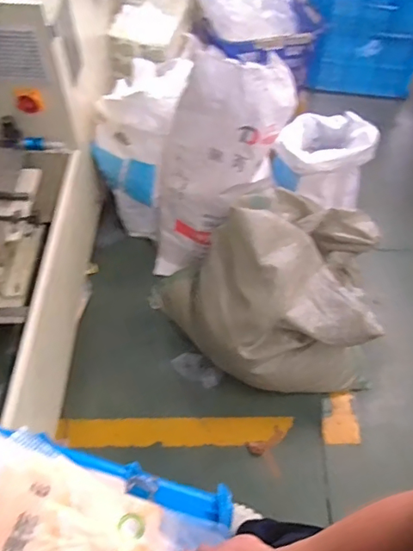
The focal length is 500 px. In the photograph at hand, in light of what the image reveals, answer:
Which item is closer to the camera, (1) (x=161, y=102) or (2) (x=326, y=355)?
(2) (x=326, y=355)

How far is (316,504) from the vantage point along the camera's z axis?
4.444 feet

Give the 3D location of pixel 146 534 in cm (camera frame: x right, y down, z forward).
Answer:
(-7.7, 34.5, 64.4)

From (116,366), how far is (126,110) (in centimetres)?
79.5

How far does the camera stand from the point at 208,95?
4.786ft

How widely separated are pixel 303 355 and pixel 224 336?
0.237m

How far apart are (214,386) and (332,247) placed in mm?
580

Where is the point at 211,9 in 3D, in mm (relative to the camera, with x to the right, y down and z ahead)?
(34, -1118, 2260)

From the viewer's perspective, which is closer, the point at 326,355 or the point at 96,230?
the point at 326,355

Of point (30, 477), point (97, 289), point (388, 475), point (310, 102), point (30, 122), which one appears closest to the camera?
point (30, 477)

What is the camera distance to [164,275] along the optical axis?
1.810 m

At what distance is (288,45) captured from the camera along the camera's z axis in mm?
2194

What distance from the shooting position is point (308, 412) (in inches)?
60.13

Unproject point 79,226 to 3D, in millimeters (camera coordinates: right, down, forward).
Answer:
(-403, -148, 1688)

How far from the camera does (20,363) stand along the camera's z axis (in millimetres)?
1297

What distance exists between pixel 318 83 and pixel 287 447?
184.1 cm

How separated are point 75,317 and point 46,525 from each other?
1.075 metres

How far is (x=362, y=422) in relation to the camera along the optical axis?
5.121 feet

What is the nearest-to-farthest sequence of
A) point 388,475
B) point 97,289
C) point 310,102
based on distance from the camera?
point 388,475
point 97,289
point 310,102

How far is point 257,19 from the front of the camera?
2.278 m

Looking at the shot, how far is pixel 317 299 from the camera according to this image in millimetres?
1376

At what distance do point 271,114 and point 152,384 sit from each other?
2.925 ft
